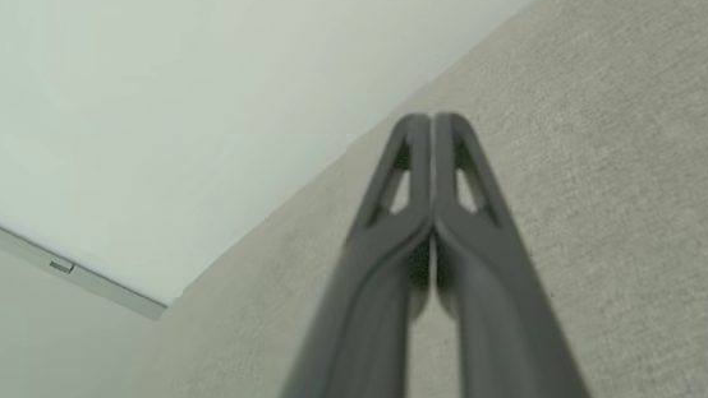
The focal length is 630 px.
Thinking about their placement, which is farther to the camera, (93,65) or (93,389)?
(93,389)

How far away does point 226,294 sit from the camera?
645 millimetres

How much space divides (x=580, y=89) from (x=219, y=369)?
375 millimetres

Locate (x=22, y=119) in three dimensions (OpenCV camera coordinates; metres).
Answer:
(-0.458, -0.114, 0.909)

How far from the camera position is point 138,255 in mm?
1094

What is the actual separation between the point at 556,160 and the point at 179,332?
52.2cm

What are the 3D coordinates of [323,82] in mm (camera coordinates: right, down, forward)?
(-37, -145, 766)

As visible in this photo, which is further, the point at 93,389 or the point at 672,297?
the point at 93,389

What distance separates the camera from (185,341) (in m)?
0.673

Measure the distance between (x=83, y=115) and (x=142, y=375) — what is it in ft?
1.186

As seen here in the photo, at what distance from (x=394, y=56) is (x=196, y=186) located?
15.09 inches

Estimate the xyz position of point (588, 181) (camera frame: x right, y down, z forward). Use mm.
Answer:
(111, -8, 289)

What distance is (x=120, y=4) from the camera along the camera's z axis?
0.740 metres

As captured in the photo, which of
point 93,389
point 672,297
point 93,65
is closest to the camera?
point 672,297

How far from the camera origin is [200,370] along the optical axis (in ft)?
1.925

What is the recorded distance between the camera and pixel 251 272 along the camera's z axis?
626mm

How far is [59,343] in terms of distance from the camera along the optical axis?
1129 millimetres

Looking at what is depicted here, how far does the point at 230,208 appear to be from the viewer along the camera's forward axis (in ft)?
3.175

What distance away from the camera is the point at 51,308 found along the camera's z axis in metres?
1.142

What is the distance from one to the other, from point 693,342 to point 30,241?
1.111m

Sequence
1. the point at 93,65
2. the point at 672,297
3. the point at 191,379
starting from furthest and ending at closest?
the point at 93,65 → the point at 191,379 → the point at 672,297

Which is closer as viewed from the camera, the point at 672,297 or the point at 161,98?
the point at 672,297

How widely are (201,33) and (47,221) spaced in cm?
49.4
